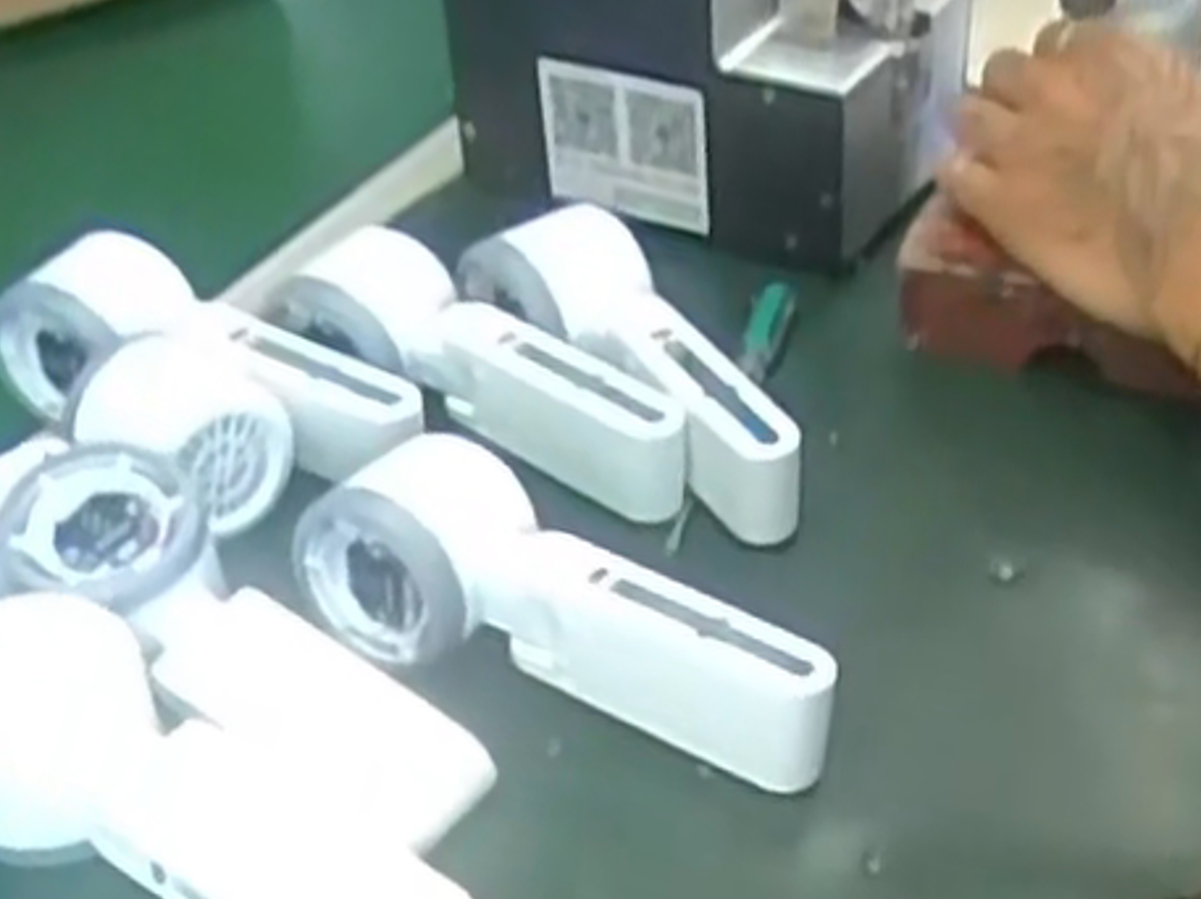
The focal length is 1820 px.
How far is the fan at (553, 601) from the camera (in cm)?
53.6
